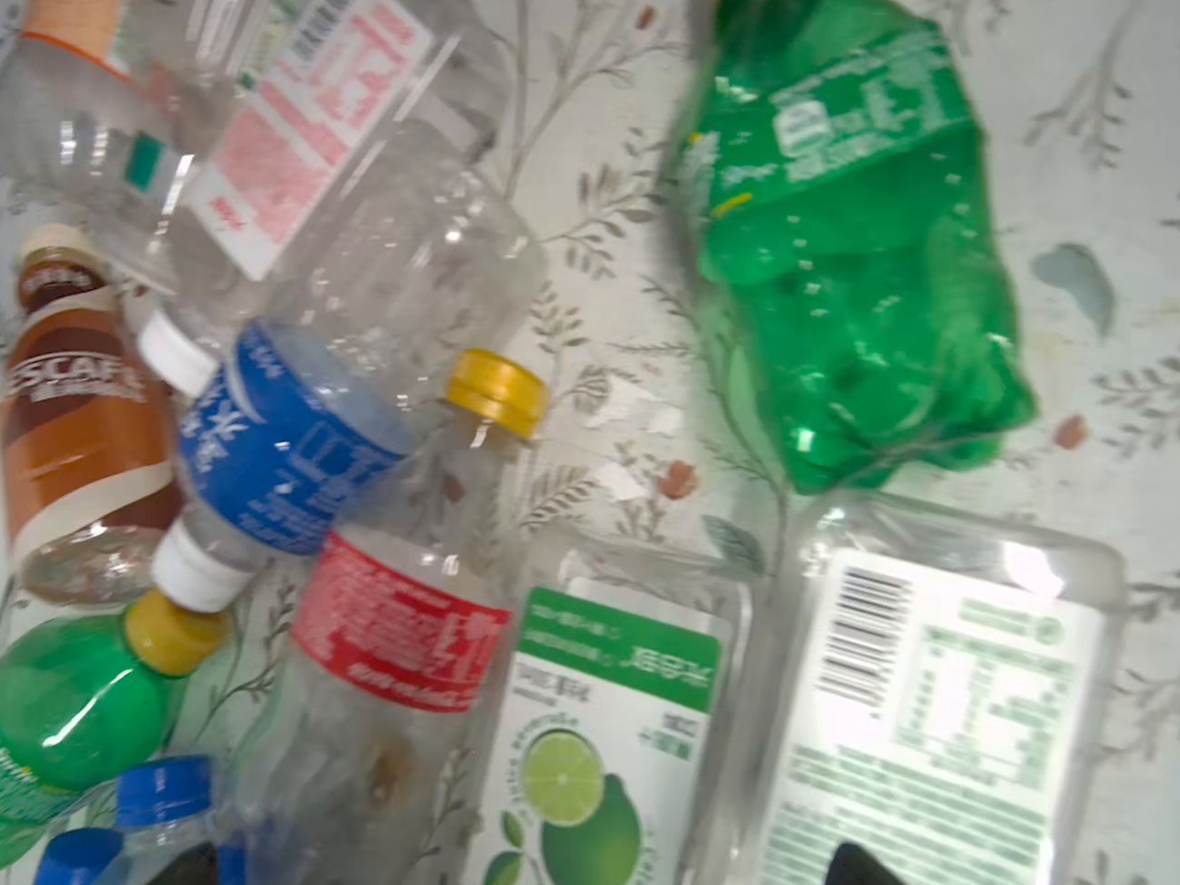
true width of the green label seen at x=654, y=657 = 1.7 centimetres
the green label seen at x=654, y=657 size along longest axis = 5.1 centimetres
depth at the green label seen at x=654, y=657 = 15.7 centimetres
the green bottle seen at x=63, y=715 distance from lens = 21.0 centimetres
